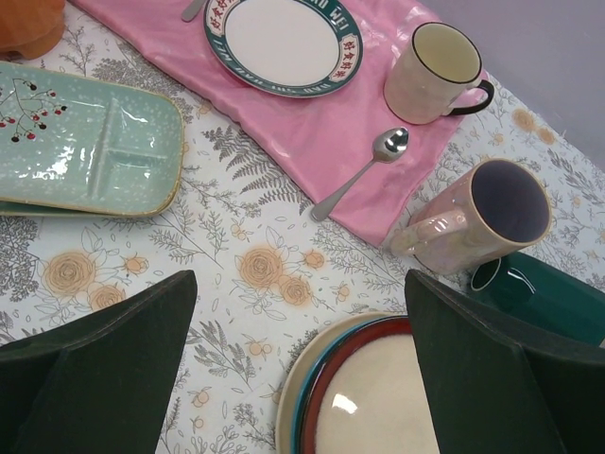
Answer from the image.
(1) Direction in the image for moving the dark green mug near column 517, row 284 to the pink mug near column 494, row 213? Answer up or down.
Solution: up
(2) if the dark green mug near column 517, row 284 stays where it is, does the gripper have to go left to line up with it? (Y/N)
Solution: N
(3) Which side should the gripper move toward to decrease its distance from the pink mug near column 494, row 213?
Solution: right
